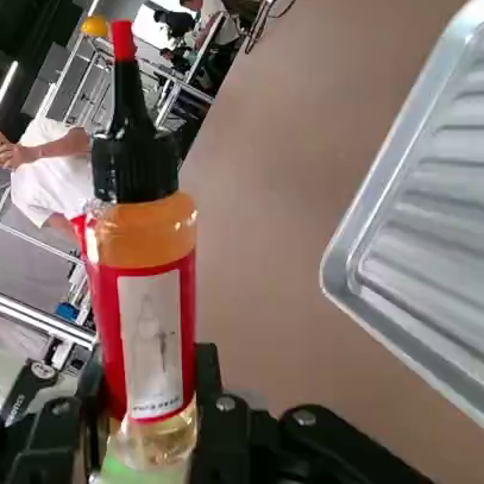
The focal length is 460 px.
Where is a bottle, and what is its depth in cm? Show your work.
Position in the image: (140, 219)
Edge pixels: (86, 244), (194, 244)
Size in the image = 194 - 86 = 108 px
Real size ≈ 2.8 cm
Depth = focal length × real size / size in the image = 460 × 2.8 / 108 = 11.9 cm
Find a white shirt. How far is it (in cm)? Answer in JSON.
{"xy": [51, 186], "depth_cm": 200.5}
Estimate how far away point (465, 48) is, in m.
0.266
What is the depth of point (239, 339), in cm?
38.6
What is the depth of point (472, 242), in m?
0.197
